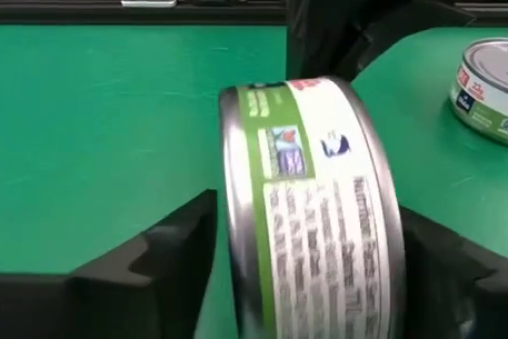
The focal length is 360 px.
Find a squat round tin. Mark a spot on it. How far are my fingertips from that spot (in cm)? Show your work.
Where the fingertips would meet: at (290, 205), depth ≈ 11.0 cm
Squat round tin: at (316, 240), depth ≈ 7.0 cm
Ahead = object depth - fingertip depth = 7.0 - 11.0 = -4.0 cm
Right of the fingertips ≈ 0.1 cm
Down from the fingertips ≈ 0.0 cm
Straight-line distance = √(ahead² + right² + down²) = √((-4.0)² + 0.1² + 0.0²) = 4.0 cm
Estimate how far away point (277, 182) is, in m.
0.074
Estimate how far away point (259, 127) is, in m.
0.081
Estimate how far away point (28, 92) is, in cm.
24.2
